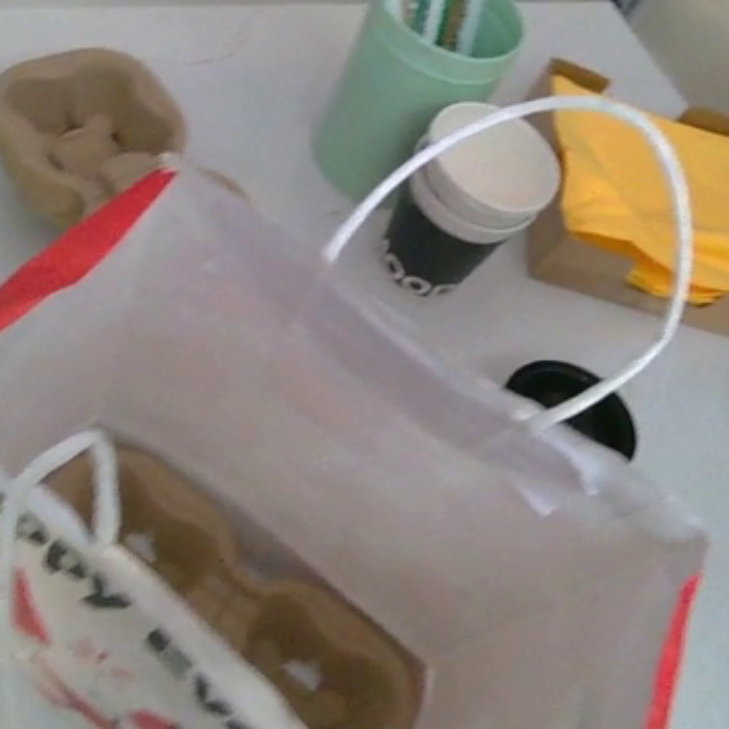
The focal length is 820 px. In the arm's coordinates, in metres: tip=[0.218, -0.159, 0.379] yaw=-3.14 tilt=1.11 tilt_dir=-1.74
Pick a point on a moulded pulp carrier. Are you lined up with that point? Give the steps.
Moulded pulp carrier: pixel (226, 601)
Going straight down, the gripper lands: below the image
Gap right in the image ≈ 0.048 m
Gap up in the image ≈ 0.083 m
Image right, in the arm's axes = (cos(yaw), sin(yaw)) = (cos(-3.14), sin(-3.14)) = (-1.000, -0.002)
Image up, in the arm's axes = (-sin(yaw), cos(yaw)) = (0.002, -1.000)
Move = gap right · image right + gap up · image up = 0.048 · (-1.000, -0.002) + 0.083 · (0.002, -1.000) = (-0.048, -0.083) m
Goal = tip + move = (0.218, -0.159) + (-0.048, -0.083) = (0.170, -0.242) m
Length of the move = √((-0.048)² + (-0.083)²) = 0.096 m
Lined up (within 0.02 m)? 0.096 ≥ 0.02, so no
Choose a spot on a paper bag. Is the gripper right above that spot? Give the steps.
Paper bag: pixel (353, 423)
Going straight down, the gripper lands: below the image
Gap right in the image ≈ 0.062 m
Gap up in the image ≈ 0.110 m
Image right, in the arm's axes = (cos(yaw), sin(yaw)) = (cos(-3.14), sin(-3.14)) = (-1.000, -0.002)
Image up, in the arm's axes = (-sin(yaw), cos(yaw)) = (0.002, -1.000)
Move = gap right · image right + gap up · image up = 0.062 · (-1.000, -0.002) + 0.110 · (0.002, -1.000) = (-0.062, -0.110) m
Goal = tip + move = (0.218, -0.159) + (-0.062, -0.110) = (0.156, -0.269) m
Length of the move = √((-0.062)² + (-0.110)²) = 0.126 m
Lined up (within 0.02 m)? 0.126 ≥ 0.02, so no
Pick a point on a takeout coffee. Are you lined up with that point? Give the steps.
Takeout coffee: pixel (467, 216)
Going straight down, the gripper lands: below the image
Gap right in the image ≈ 0.162 m
Gap up in the image ≈ 0.295 m
Image right, in the arm's axes = (cos(yaw), sin(yaw)) = (cos(-3.14), sin(-3.14)) = (-1.000, -0.002)
Image up, in the arm's axes = (-sin(yaw), cos(yaw)) = (0.002, -1.000)
Move = gap right · image right + gap up · image up = 0.162 · (-1.000, -0.002) + 0.295 · (0.002, -1.000) = (-0.161, -0.295) m
Goal = tip + move = (0.218, -0.159) + (-0.161, -0.295) = (0.057, -0.454) m
Length of the move = √((-0.161)² + (-0.295)²) = 0.336 m
Lined up (within 0.02 m)? 0.336 ≥ 0.02, so no
